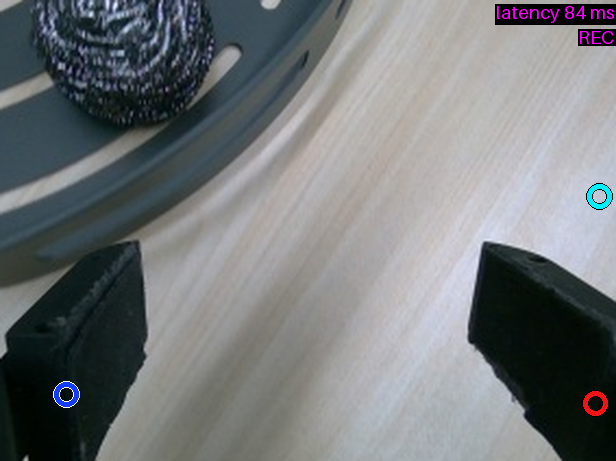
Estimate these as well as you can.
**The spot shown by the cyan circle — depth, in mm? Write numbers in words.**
one hundred ninety-two millimetres

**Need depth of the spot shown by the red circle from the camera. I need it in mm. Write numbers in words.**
seventy-two millimetres

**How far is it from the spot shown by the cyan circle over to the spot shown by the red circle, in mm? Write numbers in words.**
one hundred forty-five millimetres

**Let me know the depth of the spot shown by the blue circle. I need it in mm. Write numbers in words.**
sixty-four millimetres

